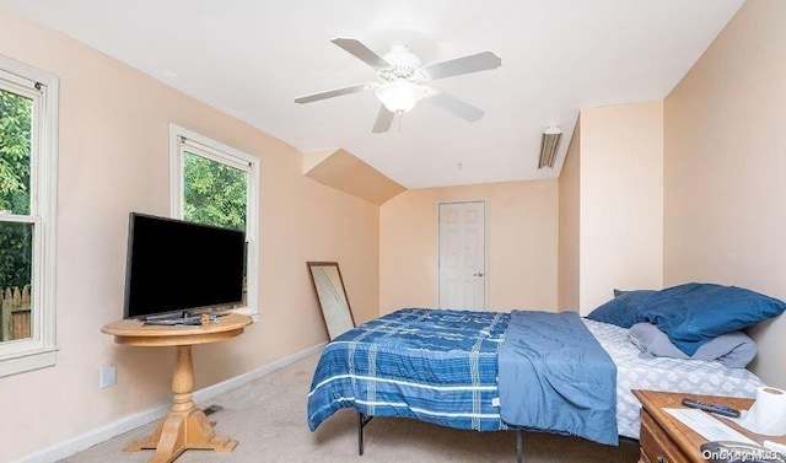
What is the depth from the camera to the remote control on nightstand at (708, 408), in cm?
132.4
